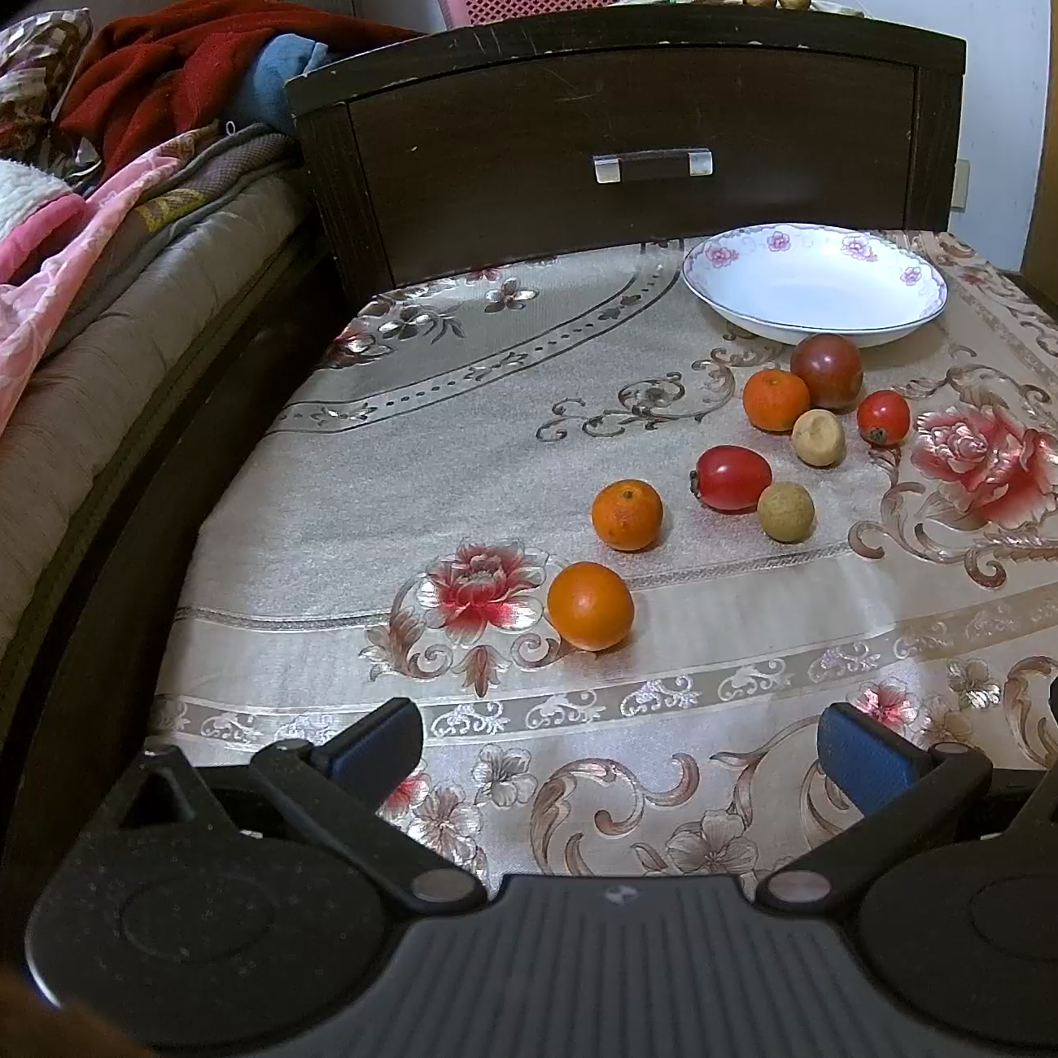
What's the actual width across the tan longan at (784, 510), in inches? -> Roughly 1.0 inches
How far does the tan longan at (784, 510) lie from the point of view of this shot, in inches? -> Roughly 10.0 inches
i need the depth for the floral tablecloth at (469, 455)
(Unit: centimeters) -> Roughly 32.0 centimeters
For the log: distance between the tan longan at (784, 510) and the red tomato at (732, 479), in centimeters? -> Roughly 2.8 centimeters
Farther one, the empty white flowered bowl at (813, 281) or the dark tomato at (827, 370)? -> The empty white flowered bowl
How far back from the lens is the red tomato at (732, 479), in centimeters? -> Roughly 26.4 centimeters
